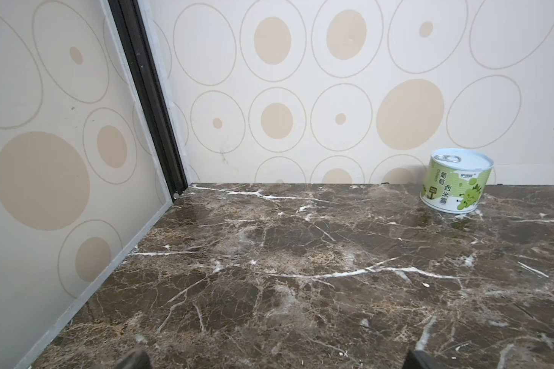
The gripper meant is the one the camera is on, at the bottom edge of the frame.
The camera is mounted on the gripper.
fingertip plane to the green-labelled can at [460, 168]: 0.261 m
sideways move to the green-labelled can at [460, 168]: 0.240 m right
